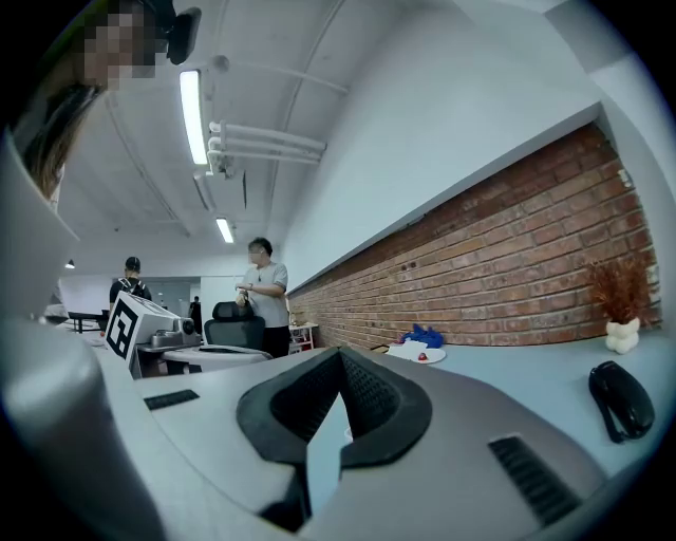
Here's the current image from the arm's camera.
I'm checking: the spot at pixel (369, 297) further than 51 centimetres from the camera? (yes/no)
Answer:
yes
Ranking the spot at pixel (462, 216) and the spot at pixel (244, 202) by distance from the camera, which comes out farther? Reply in plain English.
Answer:
Seen from the camera, of the spot at pixel (462, 216) and the spot at pixel (244, 202) the further one is the spot at pixel (244, 202).
Am I right that the spot at pixel (243, 168) is closer to the camera than the spot at pixel (462, 232), or not? (yes/no)
Answer:
no
camera distance: the spot at pixel (245, 205) less than the spot at pixel (340, 406)? (yes/no)
Answer:
no
